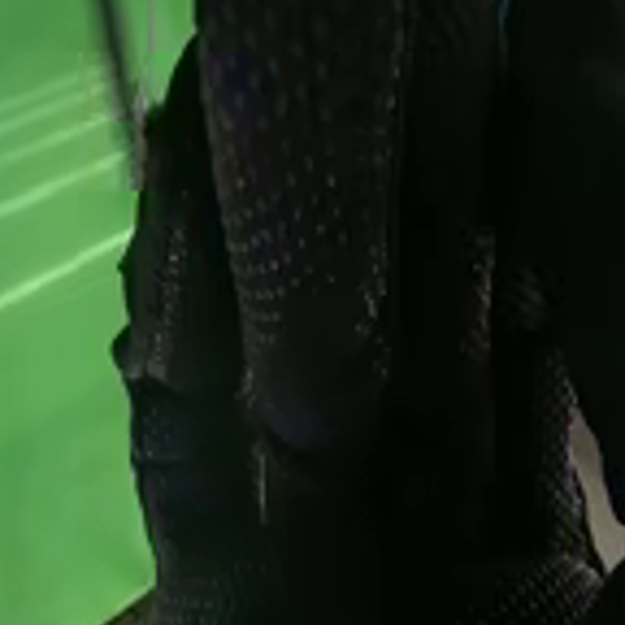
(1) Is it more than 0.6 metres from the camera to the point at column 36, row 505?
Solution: yes
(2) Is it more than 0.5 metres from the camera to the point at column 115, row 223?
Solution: yes
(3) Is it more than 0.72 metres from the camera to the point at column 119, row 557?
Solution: yes
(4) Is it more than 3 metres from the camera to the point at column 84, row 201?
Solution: no
